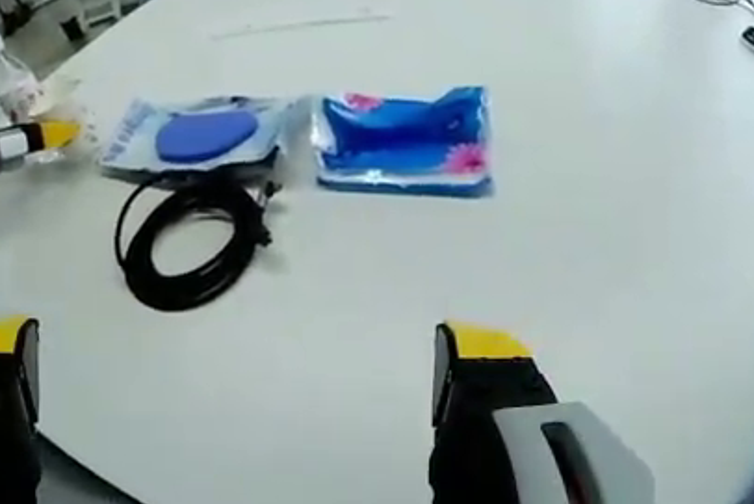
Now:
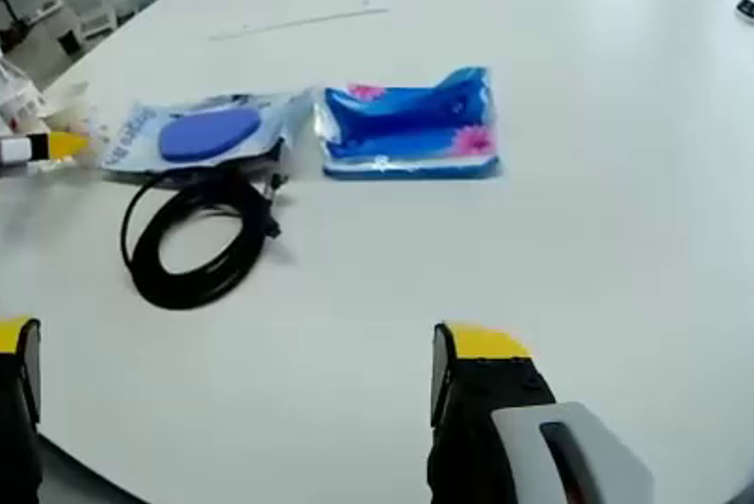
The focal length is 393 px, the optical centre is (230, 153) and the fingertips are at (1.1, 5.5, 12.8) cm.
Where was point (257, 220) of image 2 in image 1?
[249, 227]
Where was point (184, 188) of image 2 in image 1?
[179, 190]
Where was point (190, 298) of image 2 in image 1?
[183, 300]
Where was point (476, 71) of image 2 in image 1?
[474, 90]
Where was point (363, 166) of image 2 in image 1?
[356, 178]
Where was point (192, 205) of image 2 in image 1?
[186, 207]
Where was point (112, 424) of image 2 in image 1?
[105, 422]
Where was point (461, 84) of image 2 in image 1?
[458, 102]
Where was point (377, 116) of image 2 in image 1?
[373, 129]
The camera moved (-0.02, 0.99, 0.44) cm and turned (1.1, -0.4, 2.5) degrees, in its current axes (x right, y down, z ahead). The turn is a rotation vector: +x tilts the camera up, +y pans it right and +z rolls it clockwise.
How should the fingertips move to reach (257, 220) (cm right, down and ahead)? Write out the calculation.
Same point in image 1: (249, 227)
Lens distortion: small
Corrected for the turn = (249, 227) rotated by (-1.1, 0.4, -2.5) degrees = (255, 234)
Parallax in y = 234 − 220 = 14 px
Pixels from centre = 234 − 153 = 81 px
Depth = (focal length × move down − pixels from centre × move ahead) ÷ parallax = (393 × 0.99 − 81 × 0.44) ÷ 14 = (389.07 − 35.64) ÷ 14 = 353.43 ÷ 14 = 25.2 cm
Right of the camera = (x − centre x) × depth ÷ focal length = (257 − 230) × 25.2 ÷ 393 = 1.7 cm
Down from the camera = (y − centre y) × depth ÷ focal length = (220 − 153) × 25.2 ÷ 393 = 4.3 cm
Offset = (right, down, depth) − fingertips = (1.7, 4.3, 25.2) − (1.1, 5.5, 12.8) = (0.6, -1.2, 12.4) cm
If I closed now, would that point be between the fingertips? no
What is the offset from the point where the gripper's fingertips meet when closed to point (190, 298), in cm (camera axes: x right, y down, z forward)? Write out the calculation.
Same point in image 1: (183, 300)
Lens distortion: too large to triangulate
Estimated depth ≈ 23.1 cm
Right of the camera ≈ -2.5 cm
Down from the camera ≈ 8.9 cm
Offset = (right, down, depth) − fingertips = (-2.5, 8.9, 23.1) − (1.1, 5.5, 12.8) = (-3.6, 3.4, 10.3) cm
If I closed now, would that point be between the fingertips? no
